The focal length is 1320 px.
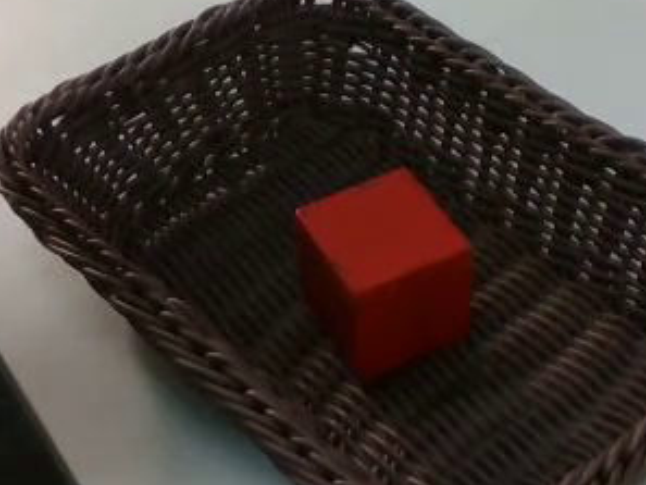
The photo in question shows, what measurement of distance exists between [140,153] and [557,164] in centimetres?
17.9

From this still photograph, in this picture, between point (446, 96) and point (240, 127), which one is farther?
point (240, 127)

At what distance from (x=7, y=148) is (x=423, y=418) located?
0.651ft

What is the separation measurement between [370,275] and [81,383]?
132mm

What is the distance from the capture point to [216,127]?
1.965 feet

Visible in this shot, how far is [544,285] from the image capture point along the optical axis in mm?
532

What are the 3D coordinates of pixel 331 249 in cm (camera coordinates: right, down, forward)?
(0.3, 0.2, 48.0)

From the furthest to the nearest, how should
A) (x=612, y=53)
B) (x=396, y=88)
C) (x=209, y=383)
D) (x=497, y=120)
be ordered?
(x=612, y=53)
(x=396, y=88)
(x=497, y=120)
(x=209, y=383)

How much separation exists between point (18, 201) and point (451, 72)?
0.609 ft

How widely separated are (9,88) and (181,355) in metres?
0.264

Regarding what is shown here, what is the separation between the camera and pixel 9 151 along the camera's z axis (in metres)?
0.536

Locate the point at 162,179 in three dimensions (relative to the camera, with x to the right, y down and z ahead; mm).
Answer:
(-70, -27, 586)

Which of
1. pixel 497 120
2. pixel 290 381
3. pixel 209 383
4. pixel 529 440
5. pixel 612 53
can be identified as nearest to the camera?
pixel 209 383

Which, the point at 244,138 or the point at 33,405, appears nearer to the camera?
the point at 33,405

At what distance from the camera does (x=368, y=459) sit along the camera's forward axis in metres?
0.475

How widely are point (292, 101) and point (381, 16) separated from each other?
59 mm

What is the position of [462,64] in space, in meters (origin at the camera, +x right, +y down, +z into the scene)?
(0.058, -0.074, 0.558)

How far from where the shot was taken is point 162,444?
1.632 ft

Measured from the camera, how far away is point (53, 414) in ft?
1.680

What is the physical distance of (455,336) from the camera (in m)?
0.508

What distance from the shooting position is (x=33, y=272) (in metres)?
0.571

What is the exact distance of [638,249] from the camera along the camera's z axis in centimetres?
50.7

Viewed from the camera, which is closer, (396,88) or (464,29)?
(396,88)
